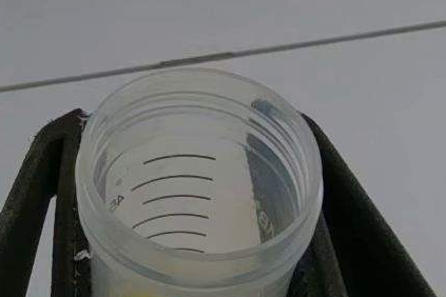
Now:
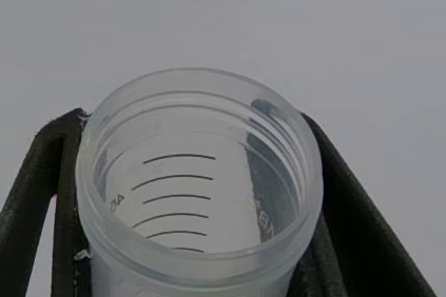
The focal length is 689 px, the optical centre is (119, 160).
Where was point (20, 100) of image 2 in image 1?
hidden
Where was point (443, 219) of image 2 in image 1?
out of view
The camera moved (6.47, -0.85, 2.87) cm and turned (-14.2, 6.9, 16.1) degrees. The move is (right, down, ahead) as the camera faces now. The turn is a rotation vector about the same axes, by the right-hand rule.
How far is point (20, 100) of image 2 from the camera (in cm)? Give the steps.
Match in image 1: hidden, so can't triangulate
Estimated depth ≈ 32.2 cm
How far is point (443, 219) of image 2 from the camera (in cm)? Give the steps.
Match in image 1: out of view, so can't triangulate
Estimated depth ≈ 28.6 cm
